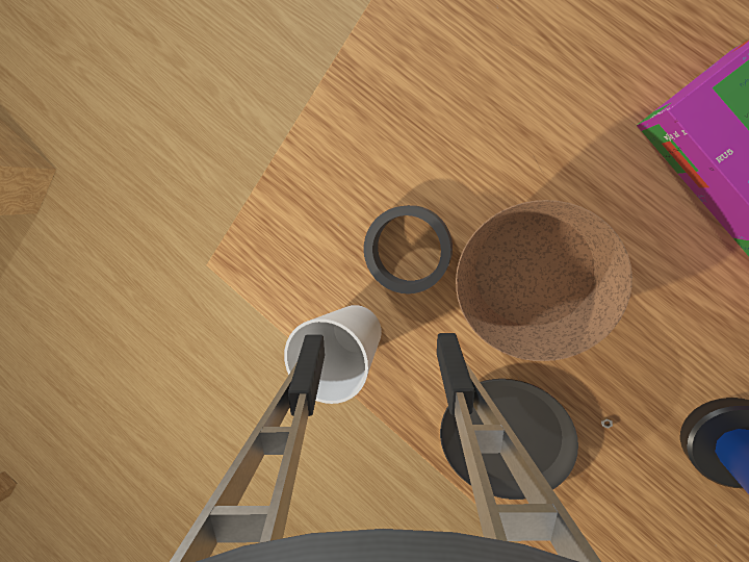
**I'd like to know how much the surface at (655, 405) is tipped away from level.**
Around 0 degrees.

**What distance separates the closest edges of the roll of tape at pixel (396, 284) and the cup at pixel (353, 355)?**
Around 39 millimeters.

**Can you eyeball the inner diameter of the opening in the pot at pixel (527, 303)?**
Around 149 millimeters.

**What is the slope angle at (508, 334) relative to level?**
Around 75 degrees.

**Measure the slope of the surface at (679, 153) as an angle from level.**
Around 90 degrees.

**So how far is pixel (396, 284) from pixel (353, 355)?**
Around 111 millimeters.

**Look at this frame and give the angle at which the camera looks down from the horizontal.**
Around 71 degrees.

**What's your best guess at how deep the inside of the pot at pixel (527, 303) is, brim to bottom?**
Around 62 millimeters.

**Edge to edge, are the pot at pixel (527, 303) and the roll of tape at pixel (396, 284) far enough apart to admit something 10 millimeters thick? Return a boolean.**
True

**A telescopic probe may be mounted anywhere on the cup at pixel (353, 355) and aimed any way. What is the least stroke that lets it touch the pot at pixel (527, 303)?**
Around 99 millimeters.

